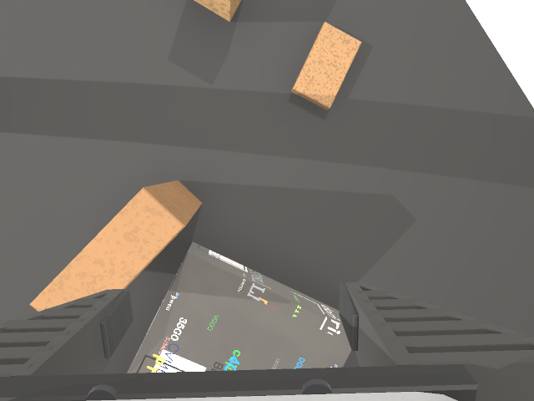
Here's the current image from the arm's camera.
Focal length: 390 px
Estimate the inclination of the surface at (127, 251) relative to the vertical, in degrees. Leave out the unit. 90
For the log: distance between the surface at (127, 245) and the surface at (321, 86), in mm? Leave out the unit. 211
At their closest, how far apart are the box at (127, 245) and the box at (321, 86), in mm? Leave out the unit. 121
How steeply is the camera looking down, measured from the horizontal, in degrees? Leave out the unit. 83
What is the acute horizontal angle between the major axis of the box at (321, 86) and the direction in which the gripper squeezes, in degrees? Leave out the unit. 63
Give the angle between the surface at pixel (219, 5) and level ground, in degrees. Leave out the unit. 90
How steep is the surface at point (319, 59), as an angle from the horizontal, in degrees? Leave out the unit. 0
